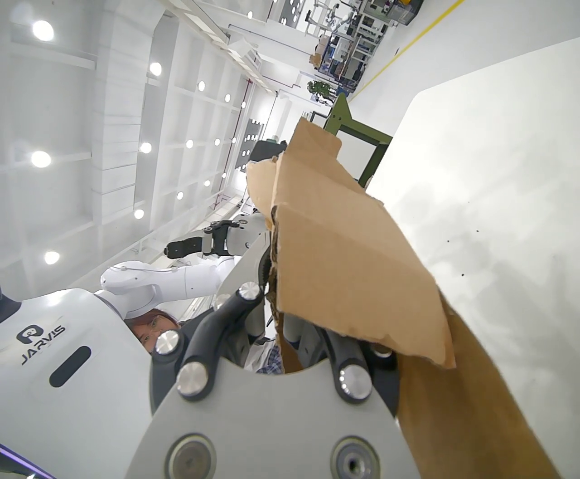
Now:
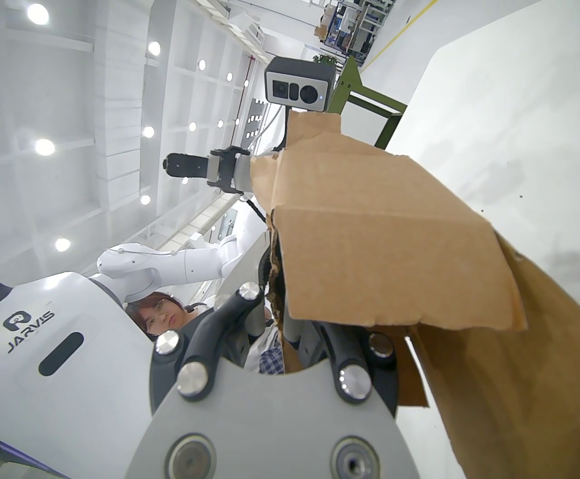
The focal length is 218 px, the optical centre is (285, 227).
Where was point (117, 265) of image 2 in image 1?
[120, 281]
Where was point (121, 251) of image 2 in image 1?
[124, 269]
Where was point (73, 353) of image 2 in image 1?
[80, 366]
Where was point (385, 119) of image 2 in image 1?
[373, 147]
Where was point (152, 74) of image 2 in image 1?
[153, 93]
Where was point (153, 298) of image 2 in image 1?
[149, 315]
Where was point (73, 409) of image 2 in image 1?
[80, 420]
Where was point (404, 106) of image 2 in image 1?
[389, 137]
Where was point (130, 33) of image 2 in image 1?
[132, 54]
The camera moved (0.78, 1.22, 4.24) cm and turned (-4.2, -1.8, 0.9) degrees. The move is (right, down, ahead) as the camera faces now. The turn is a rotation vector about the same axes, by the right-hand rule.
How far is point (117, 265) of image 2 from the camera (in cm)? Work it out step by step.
Match in image 1: (120, 281)
Lens distortion: too large to triangulate
Depth ≈ 47.1 cm
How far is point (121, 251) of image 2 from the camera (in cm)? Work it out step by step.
Match in image 1: (124, 269)
Lens distortion: small
With the camera's turn undone = (124, 269) rotated by (4.2, 1.8, -0.9) degrees = (137, 254)
Disparity in x = 137 − 121 = 16 px
Pixels from centre = 137 − 285 = -148 px
Depth = (focal length × move right − pixels from centre × move ahead) / disparity = (218 × 0.78 − (-148) × 4.24) / 16 = (170.04 − (-627.52)) / 16 = 797.56 / 16 = 49.8 cm
